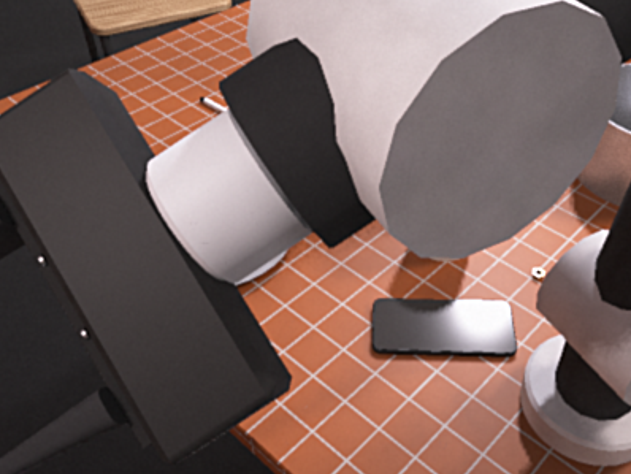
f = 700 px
The phone near 443,327 — depth in mm? Answer: 762
What's nearer the camera in this picture, the surface at 95,107 or the surface at 503,316? Answer: surface at 95,107
So how far away from us is the surface at 294,108 in this picture in mm? Answer: 246
Please report the distance between the lens and the surface at 604,51. Answer in mm. Answer: 234
